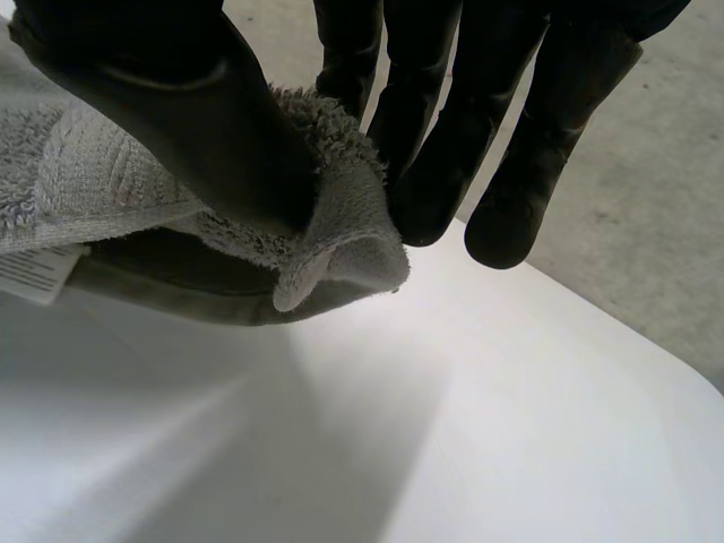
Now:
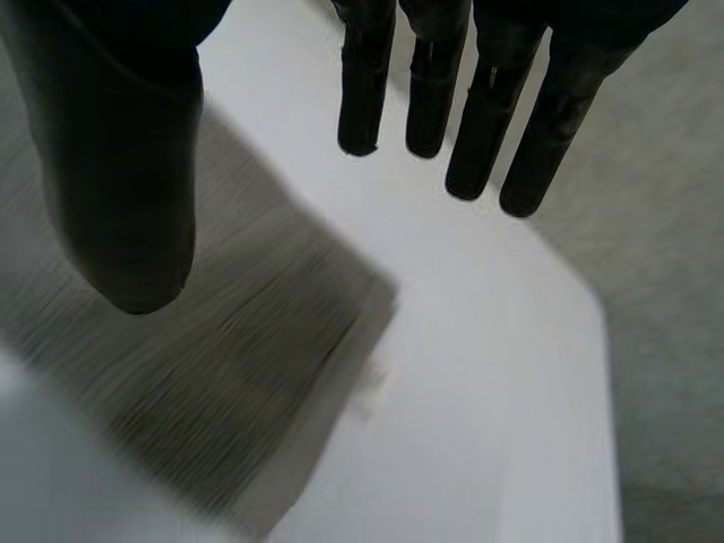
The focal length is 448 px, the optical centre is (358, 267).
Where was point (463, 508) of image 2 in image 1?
out of view
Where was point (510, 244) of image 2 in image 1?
[598, 334]
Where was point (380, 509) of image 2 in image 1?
out of view
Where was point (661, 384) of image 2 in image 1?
out of view
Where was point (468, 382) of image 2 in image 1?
[632, 495]
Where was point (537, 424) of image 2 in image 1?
out of view
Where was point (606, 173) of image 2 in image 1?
[672, 246]
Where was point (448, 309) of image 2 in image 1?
[574, 411]
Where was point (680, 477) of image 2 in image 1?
out of view
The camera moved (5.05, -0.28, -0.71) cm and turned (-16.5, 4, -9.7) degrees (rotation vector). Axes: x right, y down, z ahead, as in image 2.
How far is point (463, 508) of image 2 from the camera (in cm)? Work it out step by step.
Same point in image 1: out of view, so can't triangulate
Depth ~ 25.9 cm
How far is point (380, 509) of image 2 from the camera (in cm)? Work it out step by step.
Same point in image 1: out of view, so can't triangulate
Depth ~ 22.4 cm
